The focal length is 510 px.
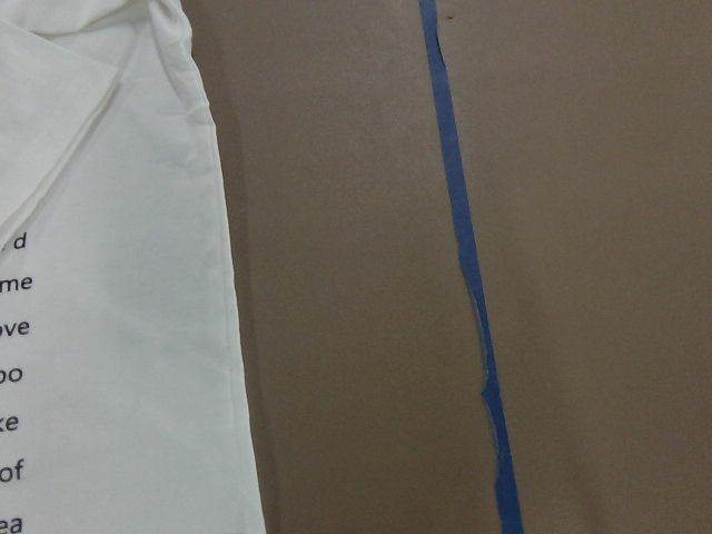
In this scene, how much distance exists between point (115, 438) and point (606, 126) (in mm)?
303

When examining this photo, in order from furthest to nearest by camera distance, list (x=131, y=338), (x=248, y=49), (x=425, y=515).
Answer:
(x=248, y=49) > (x=131, y=338) > (x=425, y=515)

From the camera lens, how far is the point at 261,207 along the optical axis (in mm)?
275

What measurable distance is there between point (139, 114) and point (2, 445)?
0.601 feet

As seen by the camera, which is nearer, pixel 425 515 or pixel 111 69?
pixel 425 515

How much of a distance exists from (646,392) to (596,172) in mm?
116

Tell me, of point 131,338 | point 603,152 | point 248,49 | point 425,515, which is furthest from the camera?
point 248,49

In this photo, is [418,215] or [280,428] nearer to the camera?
[280,428]

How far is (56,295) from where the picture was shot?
0.261 meters

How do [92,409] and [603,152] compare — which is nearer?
[92,409]

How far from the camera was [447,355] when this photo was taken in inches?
9.94

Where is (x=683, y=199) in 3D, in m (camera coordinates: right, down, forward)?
(0.175, -0.035, 0.275)

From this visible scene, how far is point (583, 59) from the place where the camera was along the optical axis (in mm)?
300

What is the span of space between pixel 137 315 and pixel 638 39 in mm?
323

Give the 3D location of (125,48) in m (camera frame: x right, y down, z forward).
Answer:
(-0.138, -0.129, 0.304)

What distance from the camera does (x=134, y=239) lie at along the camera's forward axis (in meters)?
0.270

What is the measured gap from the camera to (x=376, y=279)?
26.3 cm

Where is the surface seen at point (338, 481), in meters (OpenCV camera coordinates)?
(-0.009, 0.099, 0.237)

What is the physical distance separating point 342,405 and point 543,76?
217mm

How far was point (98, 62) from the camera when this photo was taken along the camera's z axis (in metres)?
0.301

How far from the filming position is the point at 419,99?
0.293 metres

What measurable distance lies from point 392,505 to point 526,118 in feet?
0.705

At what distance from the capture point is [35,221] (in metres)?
0.271
